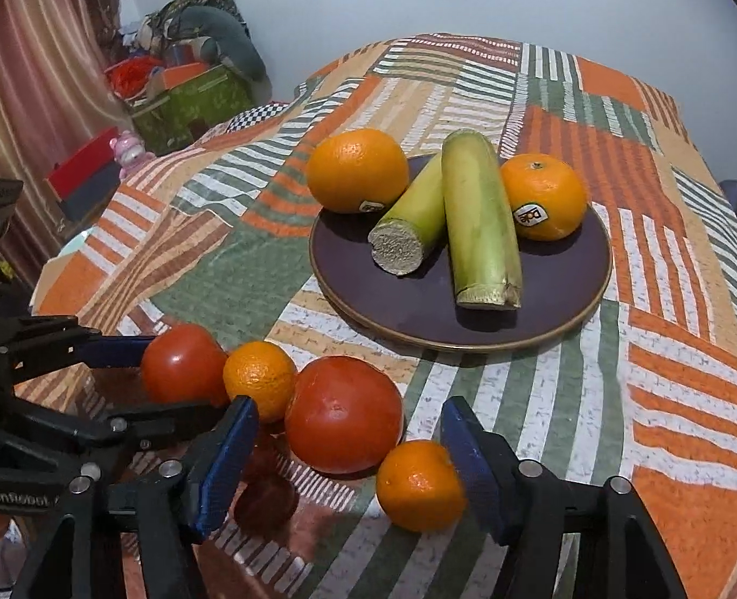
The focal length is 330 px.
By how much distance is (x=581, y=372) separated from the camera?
0.128m

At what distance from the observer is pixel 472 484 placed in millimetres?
78

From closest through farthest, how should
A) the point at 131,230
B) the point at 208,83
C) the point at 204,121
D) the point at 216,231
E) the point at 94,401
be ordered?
1. the point at 94,401
2. the point at 216,231
3. the point at 131,230
4. the point at 204,121
5. the point at 208,83

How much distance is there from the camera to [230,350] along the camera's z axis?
0.172 metres

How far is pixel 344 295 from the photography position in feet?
0.569

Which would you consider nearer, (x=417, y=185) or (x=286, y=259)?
(x=417, y=185)

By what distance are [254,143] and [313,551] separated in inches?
16.50

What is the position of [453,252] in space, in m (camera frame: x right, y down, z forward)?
(0.041, -0.023, 0.157)

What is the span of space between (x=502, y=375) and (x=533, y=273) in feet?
0.235

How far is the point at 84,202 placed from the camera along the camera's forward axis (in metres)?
0.680

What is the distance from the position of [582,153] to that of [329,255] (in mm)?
284

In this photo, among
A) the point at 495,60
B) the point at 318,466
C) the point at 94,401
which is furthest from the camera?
the point at 495,60

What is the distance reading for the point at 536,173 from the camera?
16.7cm

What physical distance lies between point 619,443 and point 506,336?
0.072 m

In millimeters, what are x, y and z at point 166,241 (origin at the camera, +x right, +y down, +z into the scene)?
(-172, -53, 245)

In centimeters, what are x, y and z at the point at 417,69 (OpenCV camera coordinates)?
(7.3, -32.1, 38.1)

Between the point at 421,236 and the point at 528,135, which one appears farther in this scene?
the point at 528,135

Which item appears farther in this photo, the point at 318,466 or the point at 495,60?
the point at 495,60

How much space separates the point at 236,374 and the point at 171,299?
4.81 inches

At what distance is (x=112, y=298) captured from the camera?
231 mm

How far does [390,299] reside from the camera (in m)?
0.176

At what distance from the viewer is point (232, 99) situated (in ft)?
4.102

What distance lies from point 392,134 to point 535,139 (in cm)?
15.2
